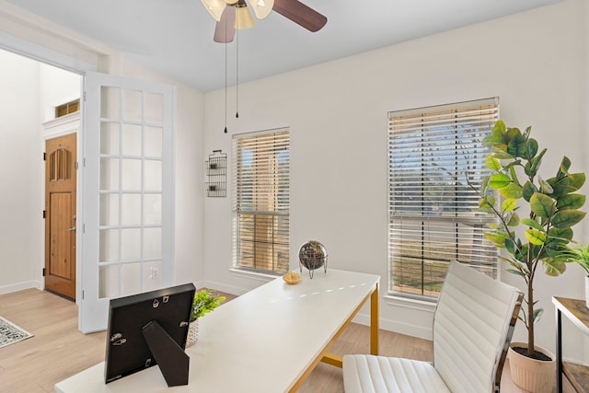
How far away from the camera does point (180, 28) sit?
2445mm

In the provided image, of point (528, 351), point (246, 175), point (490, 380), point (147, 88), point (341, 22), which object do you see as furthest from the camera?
point (246, 175)

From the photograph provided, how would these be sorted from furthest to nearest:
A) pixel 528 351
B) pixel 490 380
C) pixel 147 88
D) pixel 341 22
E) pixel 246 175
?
pixel 246 175 > pixel 147 88 > pixel 341 22 > pixel 528 351 > pixel 490 380

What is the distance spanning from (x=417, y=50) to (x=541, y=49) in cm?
89

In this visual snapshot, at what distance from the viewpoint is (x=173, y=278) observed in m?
2.96

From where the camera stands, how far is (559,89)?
2.10 meters

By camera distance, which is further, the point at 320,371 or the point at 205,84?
the point at 205,84

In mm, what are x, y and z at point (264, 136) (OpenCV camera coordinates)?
(-368, -736, 3518)

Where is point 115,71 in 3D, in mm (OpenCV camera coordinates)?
(-1785, -1248, 2850)

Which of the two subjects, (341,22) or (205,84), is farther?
(205,84)

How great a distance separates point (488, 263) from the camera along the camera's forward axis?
7.73ft

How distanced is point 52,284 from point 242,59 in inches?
151

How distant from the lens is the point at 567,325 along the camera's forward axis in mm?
2068

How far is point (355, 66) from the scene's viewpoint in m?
2.88

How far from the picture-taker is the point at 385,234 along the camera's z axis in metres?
2.72

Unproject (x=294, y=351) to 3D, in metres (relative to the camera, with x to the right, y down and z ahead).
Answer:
(0.00, 0.57, 1.05)

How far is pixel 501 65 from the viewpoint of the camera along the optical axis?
7.48 ft

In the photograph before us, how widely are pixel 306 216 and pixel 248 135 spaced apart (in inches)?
50.7

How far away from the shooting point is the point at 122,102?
110 inches

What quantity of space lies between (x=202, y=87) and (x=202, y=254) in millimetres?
2262

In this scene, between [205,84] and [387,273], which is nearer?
[387,273]

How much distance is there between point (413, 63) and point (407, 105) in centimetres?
37

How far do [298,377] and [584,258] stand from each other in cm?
147
